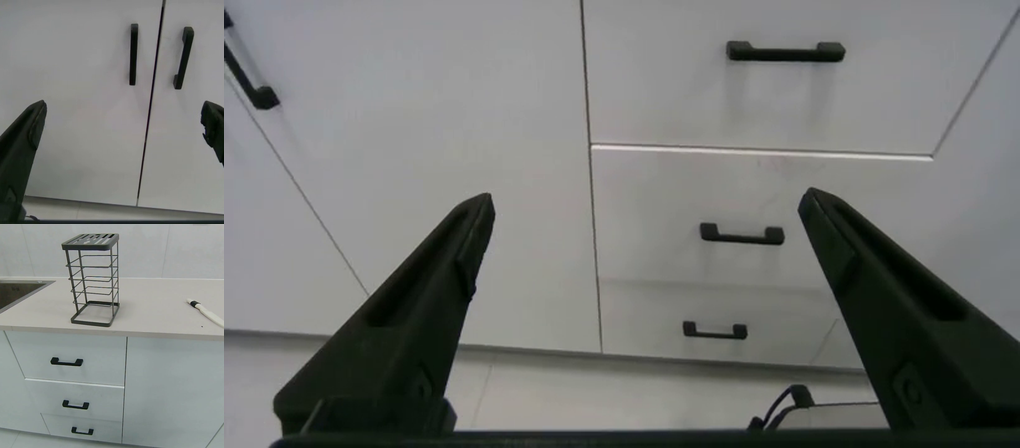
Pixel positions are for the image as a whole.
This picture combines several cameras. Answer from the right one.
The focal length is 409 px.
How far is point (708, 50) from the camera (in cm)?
37.6
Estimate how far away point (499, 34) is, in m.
0.375
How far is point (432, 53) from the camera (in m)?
0.390
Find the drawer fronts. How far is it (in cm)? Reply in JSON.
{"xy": [759, 75], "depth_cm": 38.8}
